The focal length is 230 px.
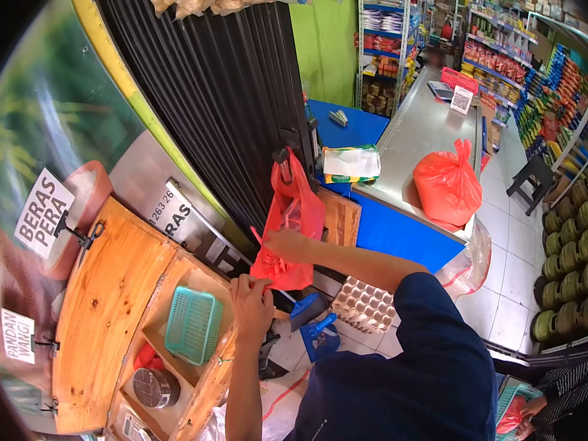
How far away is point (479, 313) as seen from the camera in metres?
1.08

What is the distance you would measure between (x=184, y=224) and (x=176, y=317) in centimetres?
43.3

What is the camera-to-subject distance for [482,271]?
2.473 ft

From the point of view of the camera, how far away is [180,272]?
905 millimetres

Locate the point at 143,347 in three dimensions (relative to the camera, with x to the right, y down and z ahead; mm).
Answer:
(-717, 576, 757)

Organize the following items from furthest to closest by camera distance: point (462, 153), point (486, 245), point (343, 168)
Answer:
1. point (486, 245)
2. point (343, 168)
3. point (462, 153)

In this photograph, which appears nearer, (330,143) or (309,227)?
(309,227)

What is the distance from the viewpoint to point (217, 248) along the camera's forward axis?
47.48 inches

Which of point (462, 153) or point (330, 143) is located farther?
point (330, 143)

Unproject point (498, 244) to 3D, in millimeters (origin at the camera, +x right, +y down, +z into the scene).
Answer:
(1636, 176, 1256)

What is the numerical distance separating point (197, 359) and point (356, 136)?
1.16 meters

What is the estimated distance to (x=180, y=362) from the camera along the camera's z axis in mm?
723

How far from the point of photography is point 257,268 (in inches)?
20.16

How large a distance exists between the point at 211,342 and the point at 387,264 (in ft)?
2.52

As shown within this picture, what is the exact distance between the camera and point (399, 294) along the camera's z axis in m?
0.35

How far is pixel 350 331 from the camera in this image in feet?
4.19

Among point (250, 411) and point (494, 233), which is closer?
point (250, 411)

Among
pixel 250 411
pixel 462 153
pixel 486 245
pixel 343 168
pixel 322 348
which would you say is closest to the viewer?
pixel 250 411

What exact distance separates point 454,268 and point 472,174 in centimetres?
43.3

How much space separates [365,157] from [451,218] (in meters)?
0.35

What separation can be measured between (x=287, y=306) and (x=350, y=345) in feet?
1.67

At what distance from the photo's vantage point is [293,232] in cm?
50.6

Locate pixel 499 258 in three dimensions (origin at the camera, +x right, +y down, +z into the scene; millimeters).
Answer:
(1582, 281, 1186)
